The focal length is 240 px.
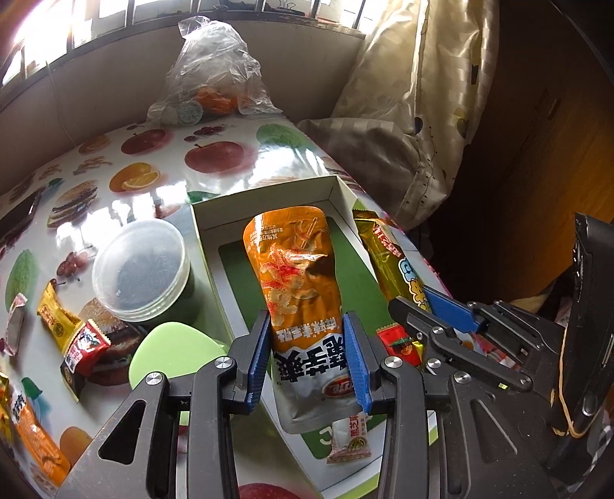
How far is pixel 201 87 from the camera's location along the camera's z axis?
281mm

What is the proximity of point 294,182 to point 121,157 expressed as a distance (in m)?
0.288

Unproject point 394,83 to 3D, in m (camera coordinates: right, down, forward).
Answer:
(0.239, -0.467, 0.470)

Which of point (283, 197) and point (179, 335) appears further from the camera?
point (283, 197)

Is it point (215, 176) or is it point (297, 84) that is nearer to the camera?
point (215, 176)

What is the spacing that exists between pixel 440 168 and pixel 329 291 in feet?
1.717

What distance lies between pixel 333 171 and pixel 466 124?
40.9 centimetres

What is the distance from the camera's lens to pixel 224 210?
0.194 meters

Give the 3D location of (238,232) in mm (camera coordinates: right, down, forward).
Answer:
(-61, -24, 209)

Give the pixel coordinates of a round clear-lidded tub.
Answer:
(140, 264)

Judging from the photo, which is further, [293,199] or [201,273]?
[293,199]

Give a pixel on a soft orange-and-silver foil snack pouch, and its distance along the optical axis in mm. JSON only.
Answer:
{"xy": [296, 268], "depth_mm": 118}

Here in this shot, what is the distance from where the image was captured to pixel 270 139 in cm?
32.3

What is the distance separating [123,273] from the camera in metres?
0.109

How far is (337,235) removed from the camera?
0.753ft

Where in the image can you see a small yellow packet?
(54, 315)

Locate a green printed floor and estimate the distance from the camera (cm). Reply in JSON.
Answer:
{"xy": [215, 245], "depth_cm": 19.6}

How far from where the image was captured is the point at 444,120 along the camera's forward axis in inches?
16.21

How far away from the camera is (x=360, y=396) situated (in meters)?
0.073

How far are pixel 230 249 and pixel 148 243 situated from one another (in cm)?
8.1

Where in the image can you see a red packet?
[86,346]

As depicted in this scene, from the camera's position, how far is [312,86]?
1.649 feet
